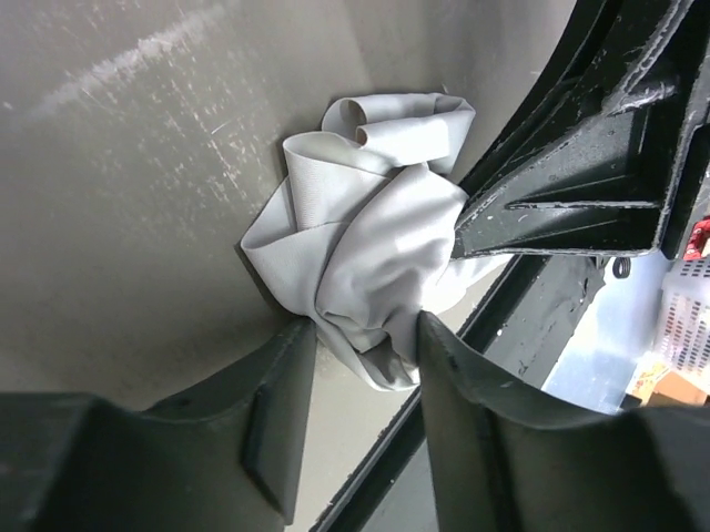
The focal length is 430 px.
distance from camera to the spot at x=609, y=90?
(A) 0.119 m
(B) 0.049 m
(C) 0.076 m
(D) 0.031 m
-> (A) 0.119 m
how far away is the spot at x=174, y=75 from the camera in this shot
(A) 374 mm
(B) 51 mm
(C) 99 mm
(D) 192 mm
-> (C) 99 mm
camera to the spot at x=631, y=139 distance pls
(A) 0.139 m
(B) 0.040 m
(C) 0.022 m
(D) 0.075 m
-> (A) 0.139 m
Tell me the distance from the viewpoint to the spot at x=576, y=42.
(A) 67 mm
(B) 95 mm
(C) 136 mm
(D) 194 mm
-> (C) 136 mm
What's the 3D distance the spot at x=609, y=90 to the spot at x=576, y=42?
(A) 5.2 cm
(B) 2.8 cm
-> (B) 2.8 cm
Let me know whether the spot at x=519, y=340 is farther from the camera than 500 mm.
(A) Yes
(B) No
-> (B) No
